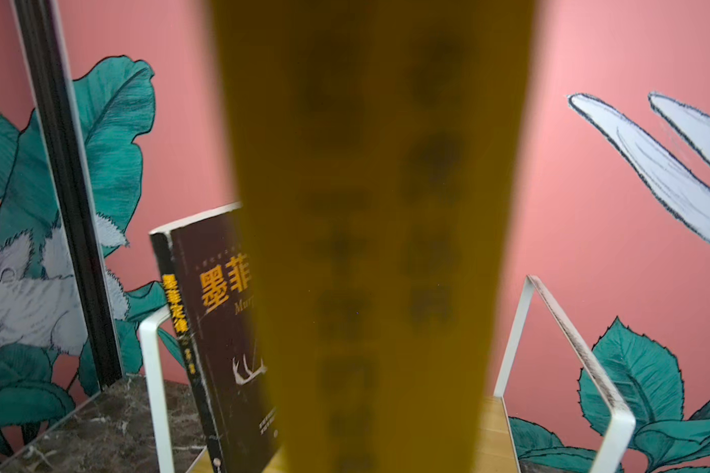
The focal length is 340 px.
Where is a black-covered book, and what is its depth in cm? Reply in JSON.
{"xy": [201, 258], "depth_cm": 23.6}
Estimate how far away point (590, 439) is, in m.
0.583
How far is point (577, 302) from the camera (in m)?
0.527
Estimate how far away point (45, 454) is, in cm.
53.1
